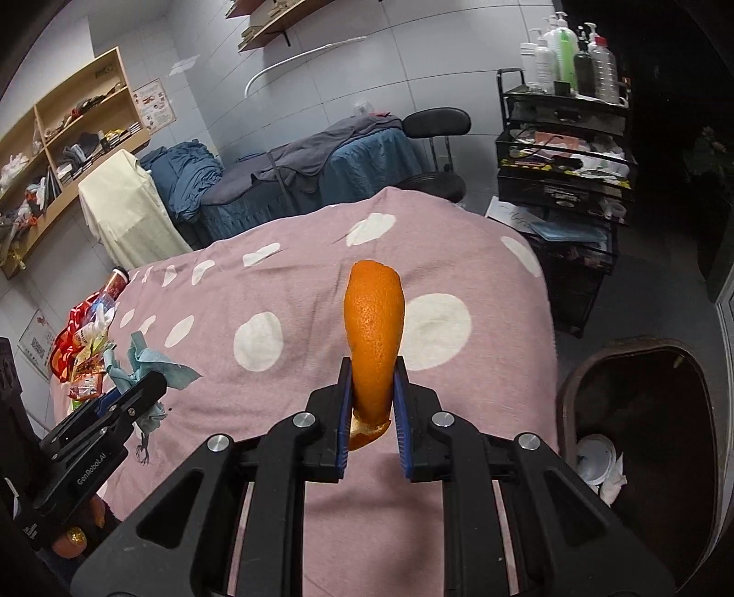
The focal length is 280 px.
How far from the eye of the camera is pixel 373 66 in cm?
104.5

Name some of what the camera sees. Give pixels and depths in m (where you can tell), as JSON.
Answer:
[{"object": "black rack", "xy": [568, 151], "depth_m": 0.408}, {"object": "wipe", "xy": [142, 368], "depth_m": 0.136}, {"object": "dark brown trash bin", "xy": [651, 441]}]

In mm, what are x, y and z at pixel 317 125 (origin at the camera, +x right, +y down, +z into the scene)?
(-347, -1073, 1517)

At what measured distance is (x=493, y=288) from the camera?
0.232 metres

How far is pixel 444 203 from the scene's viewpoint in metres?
0.371

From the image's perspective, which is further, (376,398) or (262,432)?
(262,432)

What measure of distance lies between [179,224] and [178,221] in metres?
0.033

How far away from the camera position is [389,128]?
1.033 metres

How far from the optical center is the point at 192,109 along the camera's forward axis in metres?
2.008

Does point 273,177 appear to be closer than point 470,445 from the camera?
No

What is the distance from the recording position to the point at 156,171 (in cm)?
172.1

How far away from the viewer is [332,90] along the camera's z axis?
1269 millimetres

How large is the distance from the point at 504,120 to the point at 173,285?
0.909 m

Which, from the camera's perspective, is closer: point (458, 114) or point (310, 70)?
point (458, 114)

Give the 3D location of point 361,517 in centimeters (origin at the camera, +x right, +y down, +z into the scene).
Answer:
(-0.7, 12.9, 12.8)

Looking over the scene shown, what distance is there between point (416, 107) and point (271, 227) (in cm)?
105.8

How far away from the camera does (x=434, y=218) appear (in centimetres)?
32.4

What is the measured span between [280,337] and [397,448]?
7.24 inches
